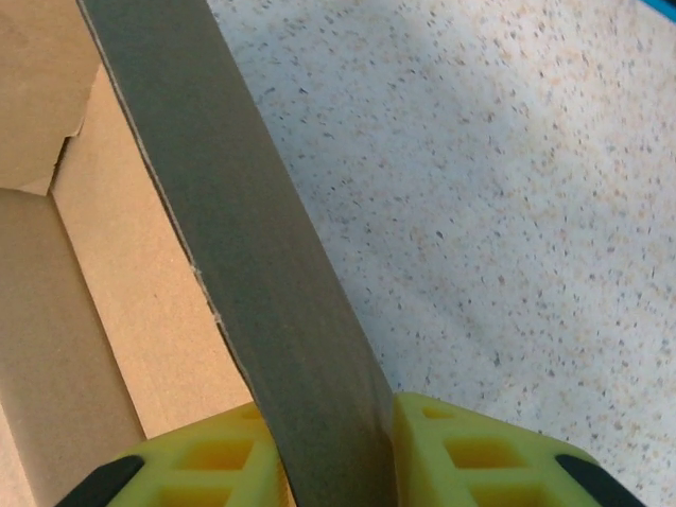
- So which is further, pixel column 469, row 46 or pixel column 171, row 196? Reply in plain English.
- As for pixel column 469, row 46 and pixel column 171, row 196, the farther away is pixel column 469, row 46.
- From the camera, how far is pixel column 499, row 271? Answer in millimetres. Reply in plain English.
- From the viewpoint of this photo, pixel column 499, row 271 is 217 millimetres away.
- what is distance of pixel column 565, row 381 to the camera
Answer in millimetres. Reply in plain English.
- Pixel column 565, row 381 sits 209 millimetres from the camera.
